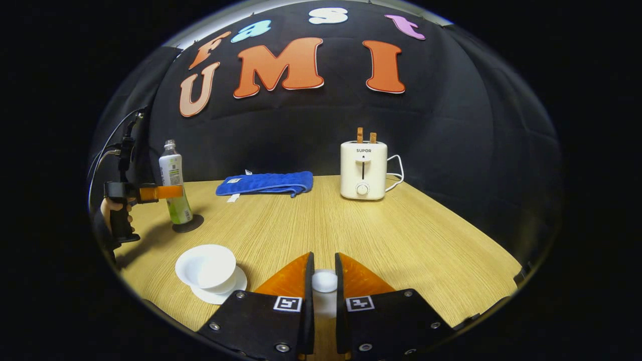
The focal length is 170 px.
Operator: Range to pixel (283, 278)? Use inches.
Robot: 3.7 inches.
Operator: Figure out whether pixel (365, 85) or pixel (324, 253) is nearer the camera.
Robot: Pixel (324, 253).
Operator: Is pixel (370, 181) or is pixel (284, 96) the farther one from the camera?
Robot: Pixel (284, 96).
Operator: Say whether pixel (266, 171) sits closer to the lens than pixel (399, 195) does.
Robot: No.
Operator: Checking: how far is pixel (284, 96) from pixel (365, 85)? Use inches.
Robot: 12.4 inches.
